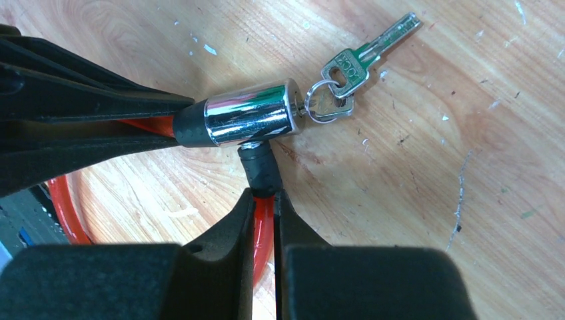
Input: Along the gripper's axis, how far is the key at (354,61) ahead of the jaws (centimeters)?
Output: 2.1 centimeters
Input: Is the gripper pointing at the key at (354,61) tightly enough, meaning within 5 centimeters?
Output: No
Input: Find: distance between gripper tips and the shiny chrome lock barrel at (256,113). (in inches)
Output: 1.9 inches
